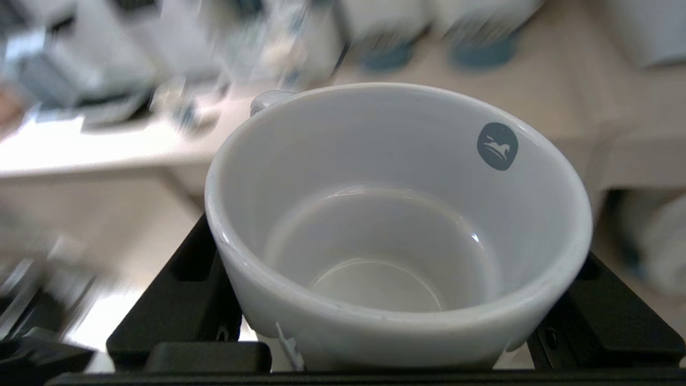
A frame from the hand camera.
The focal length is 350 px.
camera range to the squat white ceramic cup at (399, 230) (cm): 13.0
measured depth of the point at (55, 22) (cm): 81.1
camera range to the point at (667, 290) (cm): 73.1
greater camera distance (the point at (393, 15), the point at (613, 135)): point at (393, 15)
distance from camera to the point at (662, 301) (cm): 72.7
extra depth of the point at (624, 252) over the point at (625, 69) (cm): 29.8
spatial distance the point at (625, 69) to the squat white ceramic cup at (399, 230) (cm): 57.5
